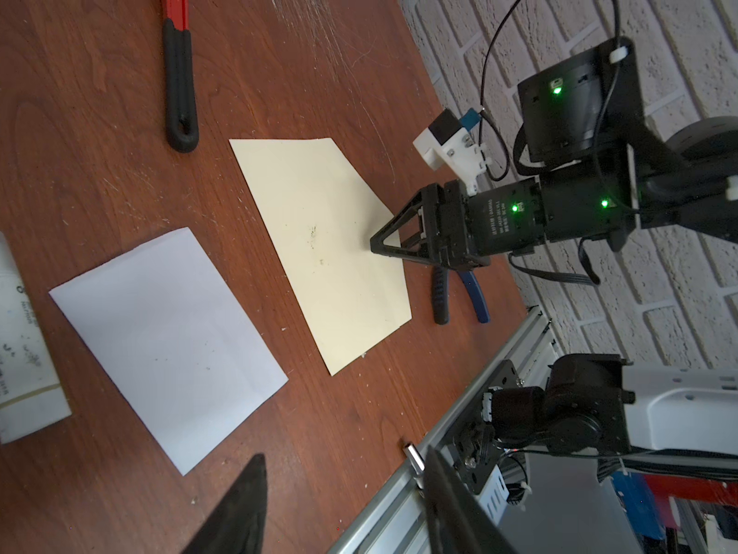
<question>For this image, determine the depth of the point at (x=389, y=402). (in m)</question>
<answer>0.314 meters</answer>
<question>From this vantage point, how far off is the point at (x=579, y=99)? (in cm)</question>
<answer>22.7 centimeters</answer>
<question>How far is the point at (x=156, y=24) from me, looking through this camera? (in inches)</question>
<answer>10.5 inches</answer>
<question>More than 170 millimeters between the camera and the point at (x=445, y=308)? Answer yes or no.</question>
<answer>yes</answer>
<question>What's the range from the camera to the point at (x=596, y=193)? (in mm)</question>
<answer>251 millimeters</answer>
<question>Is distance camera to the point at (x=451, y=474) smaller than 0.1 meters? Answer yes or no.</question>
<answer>yes</answer>
